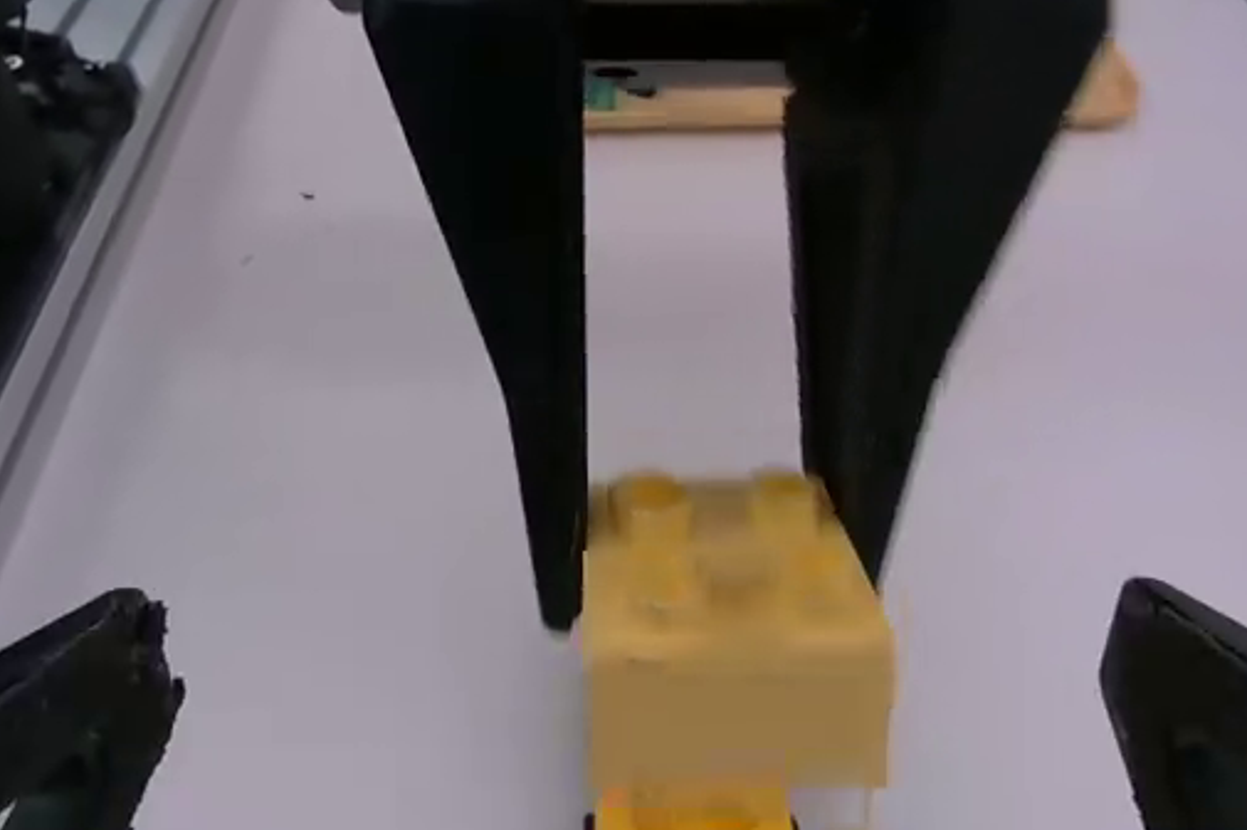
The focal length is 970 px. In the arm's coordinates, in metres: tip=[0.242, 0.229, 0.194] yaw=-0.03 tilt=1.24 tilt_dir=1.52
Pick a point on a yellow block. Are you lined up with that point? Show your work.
Yellow block: at (734, 631)
Spot straight below the gripper: (635, 664)
Gap right in the image: about 0.011 m
Gap up in the image: about 0.002 m
Image right, in the arm's axes = (cos(yaw), sin(yaw)) = (cos(-0.03), sin(-0.03)) = (1.000, -0.030)
Image up, in the arm's axes = (-sin(yaw), cos(yaw)) = (0.030, 1.000)
Move = gap right * image right + gap up * image up = 0.011 * (1.000, -0.030) + 0.002 * (0.030, 1.000) = (0.011, 0.002) m
Goal = tip + move = (0.242, 0.229) + (0.011, 0.002) = (0.253, 0.231) m
Length of the move = sqrt(0.011^2 + 0.002^2) = 0.011 m
Lined up (within 0.02 m)? 0.011 < 0.02, so yes
